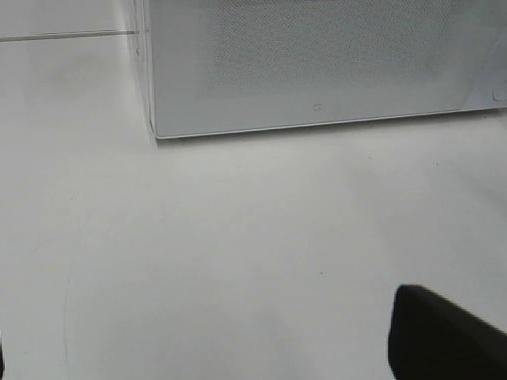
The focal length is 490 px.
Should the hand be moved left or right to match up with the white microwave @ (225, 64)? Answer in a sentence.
Measured against the claw, the white microwave @ (225, 64) lies right.
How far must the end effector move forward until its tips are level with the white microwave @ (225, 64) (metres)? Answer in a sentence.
The forward offset of the white microwave @ (225, 64) from the gripper's fingertips along the tool axis is 0.348 metres.
